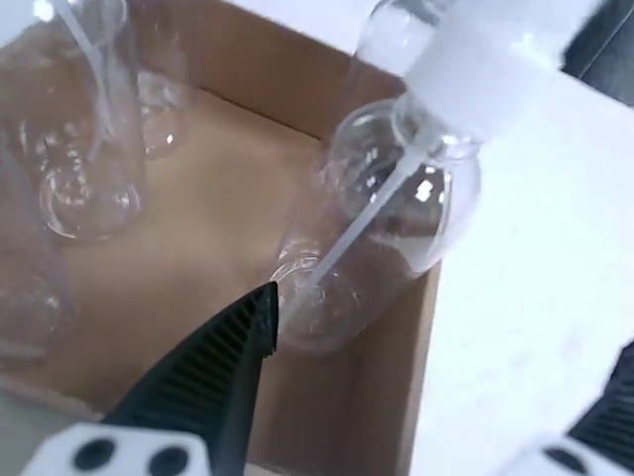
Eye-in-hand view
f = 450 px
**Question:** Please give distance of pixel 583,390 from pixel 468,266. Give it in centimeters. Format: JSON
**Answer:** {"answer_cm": 7}

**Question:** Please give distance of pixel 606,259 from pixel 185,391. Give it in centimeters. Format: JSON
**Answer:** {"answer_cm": 24}

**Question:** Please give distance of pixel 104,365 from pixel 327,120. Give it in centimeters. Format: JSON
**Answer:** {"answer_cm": 15}

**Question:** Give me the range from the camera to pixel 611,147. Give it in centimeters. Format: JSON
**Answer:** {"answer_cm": 30}

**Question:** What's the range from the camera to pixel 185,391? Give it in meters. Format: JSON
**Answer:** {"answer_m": 0.09}

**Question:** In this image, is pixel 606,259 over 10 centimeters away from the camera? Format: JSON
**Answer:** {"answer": true}

